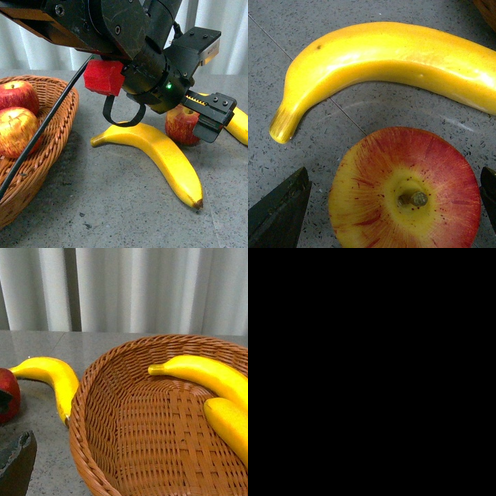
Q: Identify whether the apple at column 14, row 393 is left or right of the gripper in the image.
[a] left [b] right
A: a
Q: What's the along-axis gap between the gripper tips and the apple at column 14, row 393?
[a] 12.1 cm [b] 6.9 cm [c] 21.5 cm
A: c
